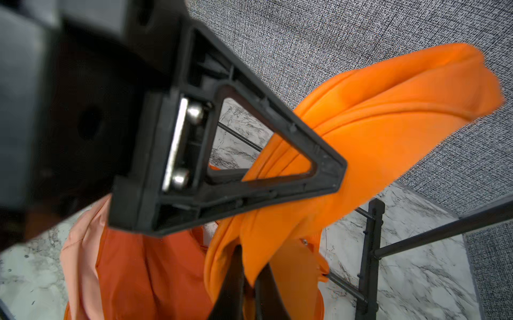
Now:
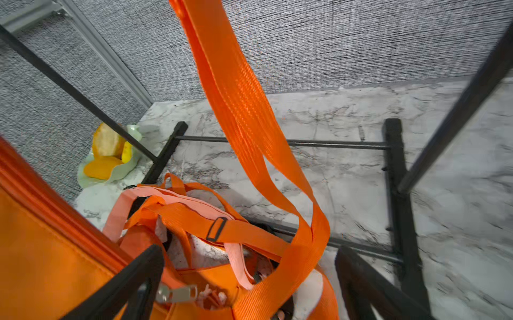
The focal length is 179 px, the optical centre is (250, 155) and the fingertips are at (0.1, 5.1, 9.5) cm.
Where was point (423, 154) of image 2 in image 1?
[400, 241]
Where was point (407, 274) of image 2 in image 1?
[368, 311]
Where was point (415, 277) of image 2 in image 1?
[372, 315]
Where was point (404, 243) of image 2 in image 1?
[370, 290]
